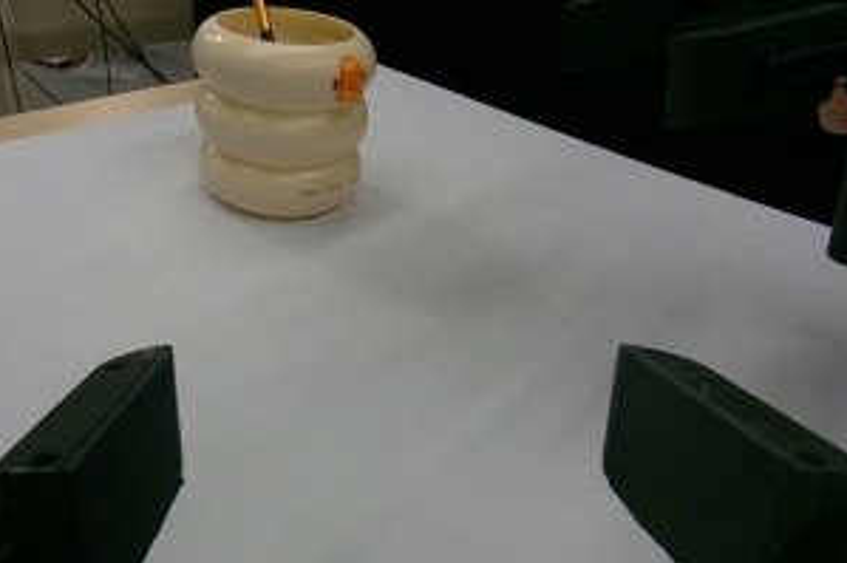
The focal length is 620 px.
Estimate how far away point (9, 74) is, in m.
1.528
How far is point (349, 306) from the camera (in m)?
0.315
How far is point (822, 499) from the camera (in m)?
0.067
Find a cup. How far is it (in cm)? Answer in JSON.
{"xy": [281, 106], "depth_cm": 32.3}
